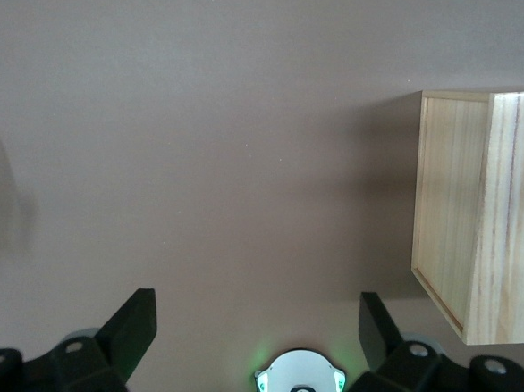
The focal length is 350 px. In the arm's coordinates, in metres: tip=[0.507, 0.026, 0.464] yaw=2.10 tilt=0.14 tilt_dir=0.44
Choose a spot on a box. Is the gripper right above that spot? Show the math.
Box: at (487, 214)
Going straight down, the gripper lands at: (277, 157)
Offset right in the picture ≈ 0.266 m
Offset up in the picture ≈ -0.044 m
Picture right, in the arm's axes = (cos(yaw), sin(yaw)) = (cos(2.10), sin(2.10)) = (-0.505, 0.863)
Picture up, in the arm's axes = (-sin(yaw), cos(yaw)) = (-0.863, -0.505)
Move = offset right · picture right + offset up · picture up = 0.266 · (-0.505, 0.863) + (-0.044) · (-0.863, -0.505) = (-0.096, 0.252) m
Target = tip + move = (0.507, 0.026) + (-0.096, 0.252) = (0.411, 0.278) m
Length of the move = √((-0.096)² + 0.252²) = 0.270 m
Lined up (within 0.02 m)? 0.270 ≥ 0.02, so no
